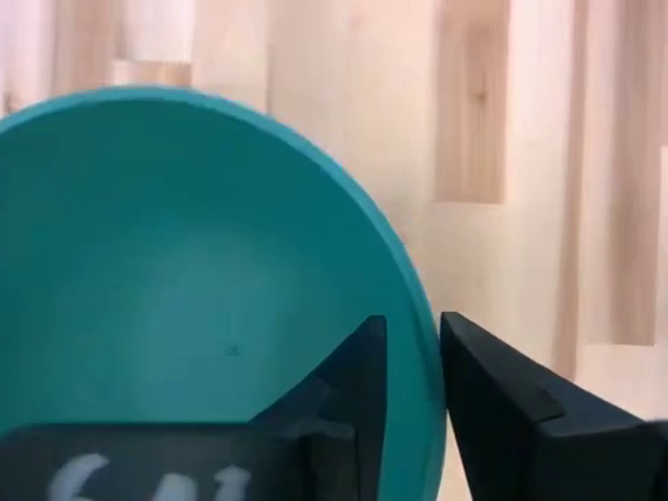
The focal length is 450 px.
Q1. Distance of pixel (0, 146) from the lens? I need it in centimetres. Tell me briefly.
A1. Maybe 11.4 cm.

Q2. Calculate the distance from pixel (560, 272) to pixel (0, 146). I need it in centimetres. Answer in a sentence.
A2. I'd say 24.2 cm.

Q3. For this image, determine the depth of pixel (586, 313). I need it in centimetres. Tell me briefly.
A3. About 23.6 cm.

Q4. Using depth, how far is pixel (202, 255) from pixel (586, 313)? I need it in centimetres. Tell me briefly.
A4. Close to 20.3 cm.

